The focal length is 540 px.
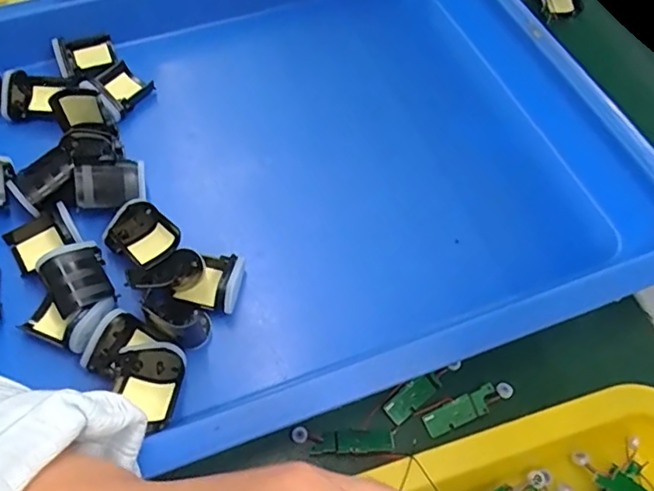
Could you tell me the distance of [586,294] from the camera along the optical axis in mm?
297

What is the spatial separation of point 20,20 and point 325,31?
0.226m

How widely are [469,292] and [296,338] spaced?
0.107 m

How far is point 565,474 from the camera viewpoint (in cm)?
29.0

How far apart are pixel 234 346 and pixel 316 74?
9.06 inches

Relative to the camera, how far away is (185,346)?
29.2cm

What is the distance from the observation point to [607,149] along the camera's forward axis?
36.7 centimetres

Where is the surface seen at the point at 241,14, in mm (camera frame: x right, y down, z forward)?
(-68, -183, 425)

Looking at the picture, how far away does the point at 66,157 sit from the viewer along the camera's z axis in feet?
1.061

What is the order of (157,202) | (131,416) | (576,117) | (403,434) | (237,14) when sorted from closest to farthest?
(131,416) → (403,434) → (157,202) → (576,117) → (237,14)

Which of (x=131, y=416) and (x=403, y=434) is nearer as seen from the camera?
(x=131, y=416)

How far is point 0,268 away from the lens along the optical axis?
313mm

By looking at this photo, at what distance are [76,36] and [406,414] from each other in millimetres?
342

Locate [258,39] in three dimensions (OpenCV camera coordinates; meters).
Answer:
(-0.055, -0.163, 0.426)

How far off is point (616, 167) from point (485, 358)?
15.5 cm

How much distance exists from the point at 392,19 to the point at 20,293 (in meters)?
0.339

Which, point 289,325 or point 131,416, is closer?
point 131,416

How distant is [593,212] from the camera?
1.206 ft

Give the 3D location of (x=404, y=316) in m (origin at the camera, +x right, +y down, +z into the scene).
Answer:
(0.045, 0.042, 0.324)

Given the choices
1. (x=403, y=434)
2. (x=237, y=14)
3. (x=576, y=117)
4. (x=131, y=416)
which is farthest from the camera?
(x=237, y=14)

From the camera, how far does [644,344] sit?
0.332 meters

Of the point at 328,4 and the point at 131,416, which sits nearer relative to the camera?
the point at 131,416

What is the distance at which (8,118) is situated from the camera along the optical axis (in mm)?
366
